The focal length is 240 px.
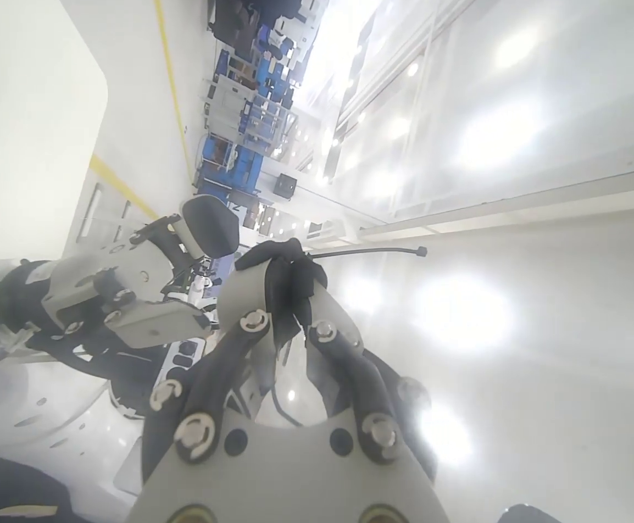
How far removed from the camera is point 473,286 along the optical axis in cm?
396.7

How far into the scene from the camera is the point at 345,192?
6.547m

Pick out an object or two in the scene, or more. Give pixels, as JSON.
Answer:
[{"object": "zip tie", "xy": [376, 251]}]

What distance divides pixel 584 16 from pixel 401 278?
406.5cm

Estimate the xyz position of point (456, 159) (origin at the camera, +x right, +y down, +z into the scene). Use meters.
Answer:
(2.309, -1.716, 4.419)

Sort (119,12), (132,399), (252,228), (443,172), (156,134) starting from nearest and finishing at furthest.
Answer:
(132,399)
(119,12)
(156,134)
(443,172)
(252,228)

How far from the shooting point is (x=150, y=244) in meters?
0.185

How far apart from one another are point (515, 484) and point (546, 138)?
4.336 m

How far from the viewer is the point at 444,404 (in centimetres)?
387.9

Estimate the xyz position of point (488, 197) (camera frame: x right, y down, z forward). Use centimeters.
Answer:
(251.2, -93.9, 391.9)

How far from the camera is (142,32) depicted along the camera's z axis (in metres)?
1.906

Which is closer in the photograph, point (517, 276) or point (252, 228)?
point (517, 276)

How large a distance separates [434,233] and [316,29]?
379.3 centimetres

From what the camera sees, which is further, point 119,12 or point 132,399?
point 119,12

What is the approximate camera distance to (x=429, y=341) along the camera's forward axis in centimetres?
426.8

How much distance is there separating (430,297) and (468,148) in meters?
2.520

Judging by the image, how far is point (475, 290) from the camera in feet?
12.946

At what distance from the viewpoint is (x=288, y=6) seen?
308.3 centimetres
